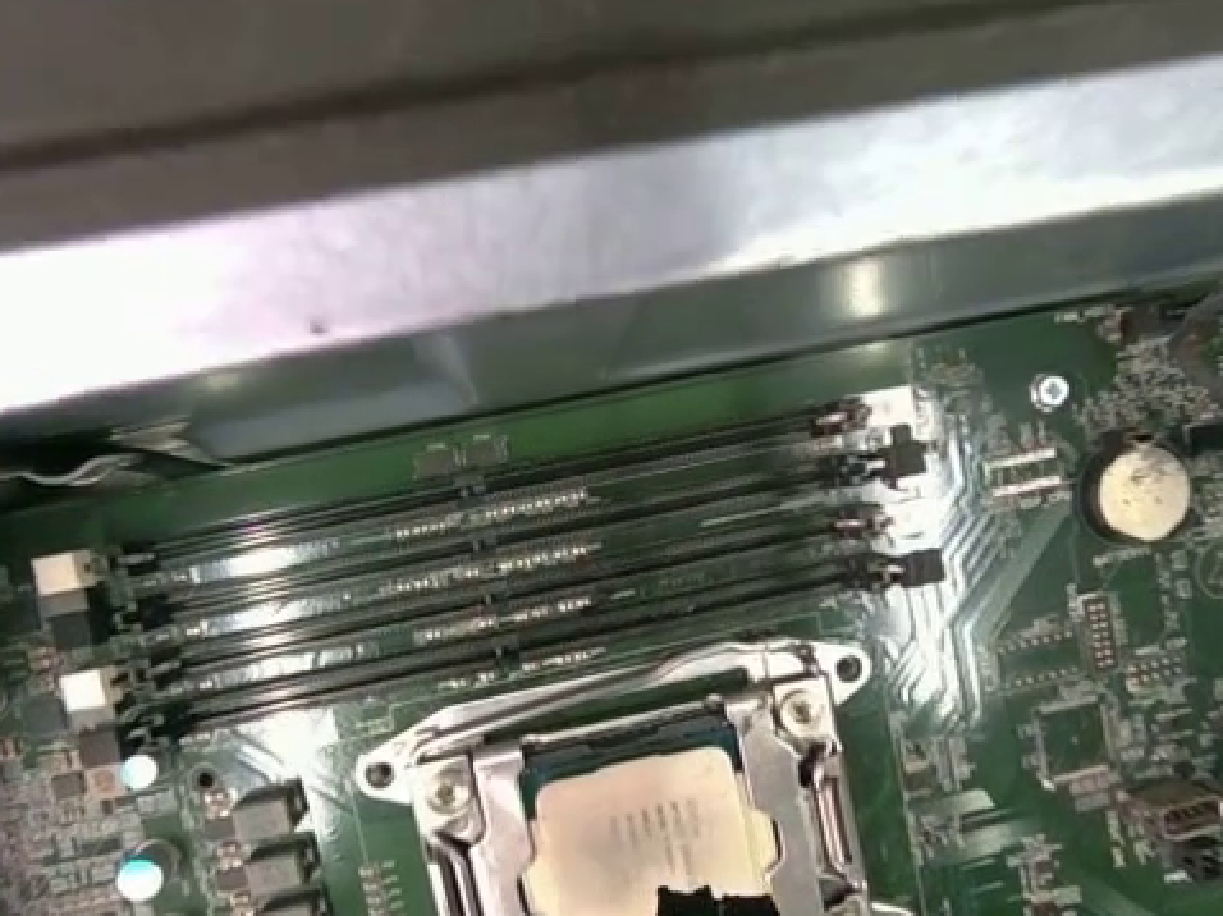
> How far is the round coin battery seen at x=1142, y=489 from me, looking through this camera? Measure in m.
0.207
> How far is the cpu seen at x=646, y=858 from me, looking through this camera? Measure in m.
0.196
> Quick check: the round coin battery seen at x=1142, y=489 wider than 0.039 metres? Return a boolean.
False
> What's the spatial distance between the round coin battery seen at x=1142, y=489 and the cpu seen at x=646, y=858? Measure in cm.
12.5
